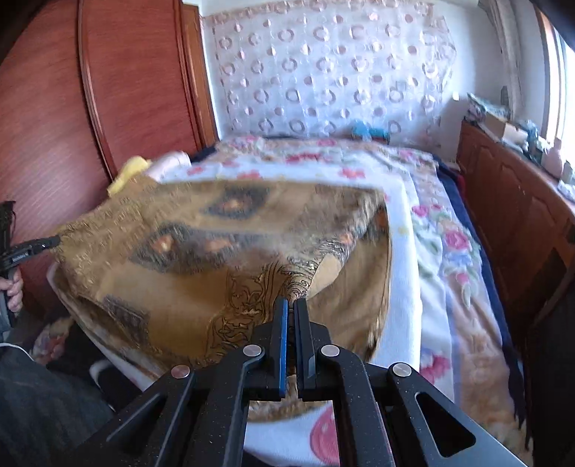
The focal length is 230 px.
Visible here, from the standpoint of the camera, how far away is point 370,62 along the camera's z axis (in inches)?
63.43

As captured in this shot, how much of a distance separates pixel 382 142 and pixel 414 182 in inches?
35.46

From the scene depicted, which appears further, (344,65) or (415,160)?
(344,65)

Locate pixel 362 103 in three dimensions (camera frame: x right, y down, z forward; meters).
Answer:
(0.713, -1.260, 1.907)

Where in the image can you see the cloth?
[172,263]

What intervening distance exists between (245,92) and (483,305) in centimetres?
257.0

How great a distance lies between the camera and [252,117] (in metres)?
2.30

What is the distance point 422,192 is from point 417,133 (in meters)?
1.27

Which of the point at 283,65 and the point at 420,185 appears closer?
the point at 420,185

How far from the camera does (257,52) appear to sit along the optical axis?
1.78 meters

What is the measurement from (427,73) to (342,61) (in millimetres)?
812

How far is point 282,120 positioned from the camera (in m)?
2.25

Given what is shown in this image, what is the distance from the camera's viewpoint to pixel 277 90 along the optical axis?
2042 mm

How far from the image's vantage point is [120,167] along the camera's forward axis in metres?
0.87

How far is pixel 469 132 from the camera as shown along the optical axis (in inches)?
56.55

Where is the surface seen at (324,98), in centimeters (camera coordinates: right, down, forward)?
(35.6, -132.3, 197.9)

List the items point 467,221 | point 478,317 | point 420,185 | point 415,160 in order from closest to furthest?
point 478,317 → point 467,221 → point 420,185 → point 415,160

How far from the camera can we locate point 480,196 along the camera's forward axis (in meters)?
1.33
